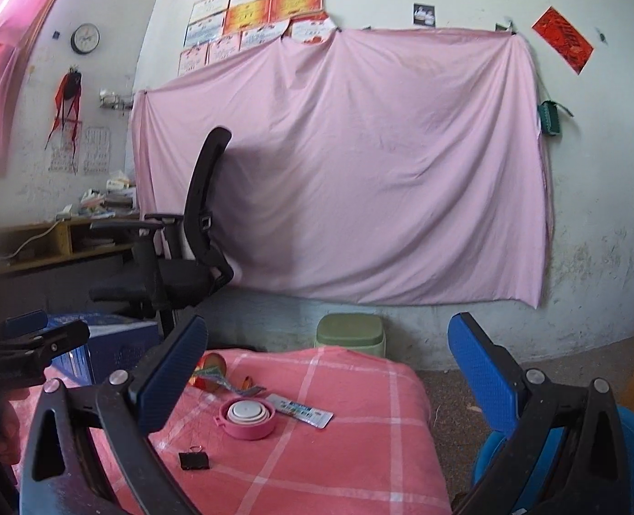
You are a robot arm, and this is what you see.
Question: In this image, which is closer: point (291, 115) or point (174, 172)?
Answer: Point (291, 115), I think.

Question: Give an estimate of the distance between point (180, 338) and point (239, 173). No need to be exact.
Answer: About 1.15 metres.

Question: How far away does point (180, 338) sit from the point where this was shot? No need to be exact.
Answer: I'd say 0.09 metres.

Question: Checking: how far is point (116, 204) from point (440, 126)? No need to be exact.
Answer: About 1.50 metres, straight-line.

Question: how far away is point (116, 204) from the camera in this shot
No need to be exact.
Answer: The camera is 1.11 metres from point (116, 204).

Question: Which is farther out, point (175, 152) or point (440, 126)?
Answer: Point (175, 152) is deeper.

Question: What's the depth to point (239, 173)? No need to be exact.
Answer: The camera is 1.13 metres from point (239, 173).

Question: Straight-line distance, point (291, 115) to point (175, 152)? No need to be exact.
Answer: Estimated: 0.60 metres.

